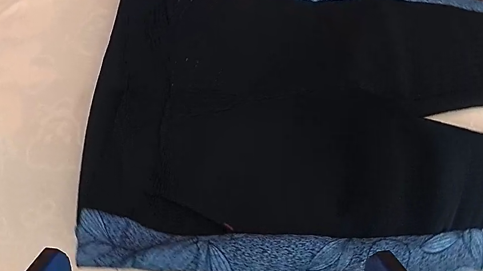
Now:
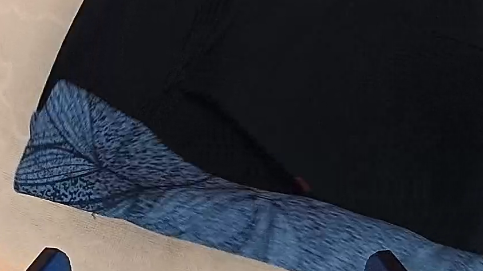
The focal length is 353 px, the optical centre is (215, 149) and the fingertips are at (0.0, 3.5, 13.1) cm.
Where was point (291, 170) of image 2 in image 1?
[219, 220]
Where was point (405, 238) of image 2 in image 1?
[309, 242]
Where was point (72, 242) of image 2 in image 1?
out of view
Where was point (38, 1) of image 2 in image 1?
[55, 158]
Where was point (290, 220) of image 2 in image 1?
[220, 249]
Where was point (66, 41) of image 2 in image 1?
[80, 186]
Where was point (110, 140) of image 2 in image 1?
[116, 232]
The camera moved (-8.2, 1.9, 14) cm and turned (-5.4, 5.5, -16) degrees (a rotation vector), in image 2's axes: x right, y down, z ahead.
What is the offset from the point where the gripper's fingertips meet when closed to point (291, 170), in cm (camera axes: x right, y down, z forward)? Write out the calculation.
Same point in image 1: (219, 220)
Lens distortion: small
With the camera's turn undone = (219, 220) rotated by (5.4, -5.5, 16) degrees = (171, 180)
Shift in x = 171 - 291 = -120 px
Pixels from centre = 171 - 215 = -44 px
Depth = (focal length * move right - pixels from centre * move ahead) / shift = (353 * (-8.2) - (-44) * 14) / (-120) = (-2894.6 - (-616)) / (-120) = -2278.6 / (-120) = 19.0 cm
Right of the camera = (x - centre x) * depth / focal length = (291 - 215) * 19.0 / 353 = 4.1 cm
Down from the camera = (y - centre y) * depth / focal length = (170 - 149) * 19.0 / 353 = 1.1 cm
From the fingertips = (right, down, depth) - fingertips = (4.1, 1.1, 19.0) - (0.0, 3.5, 13.1) = (4.1, -2.4, 5.9) cm
If I closed now, would that point be between the fingertips? no
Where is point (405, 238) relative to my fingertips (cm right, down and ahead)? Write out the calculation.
Same point in image 1: (309, 242)
Lens distortion: too large to triangulate
Depth ≈ 18.8 cm
Right of the camera ≈ 11.6 cm
Down from the camera ≈ 5.5 cm
From the fingertips = (right, down, depth) - fingertips = (11.6, 5.5, 18.8) - (0.0, 3.5, 13.1) = (11.6, 2.0, 5.7) cm
If I closed now, would that point be between the fingertips? no
